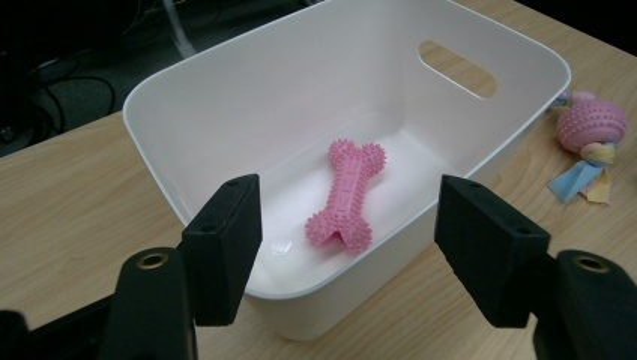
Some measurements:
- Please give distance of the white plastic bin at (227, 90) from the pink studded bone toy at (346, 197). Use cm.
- approximately 13.3 cm
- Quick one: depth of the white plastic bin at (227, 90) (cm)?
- approximately 25.8 cm
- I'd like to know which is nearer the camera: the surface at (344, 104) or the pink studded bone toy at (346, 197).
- the pink studded bone toy at (346, 197)
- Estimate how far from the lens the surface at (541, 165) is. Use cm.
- approximately 35.1 cm
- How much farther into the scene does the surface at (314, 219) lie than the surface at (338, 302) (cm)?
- approximately 9.9 cm
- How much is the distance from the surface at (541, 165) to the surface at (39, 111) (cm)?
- approximately 171.9 cm
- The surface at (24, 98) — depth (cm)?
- approximately 127.7 cm
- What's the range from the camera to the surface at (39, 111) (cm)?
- approximately 133.0 cm
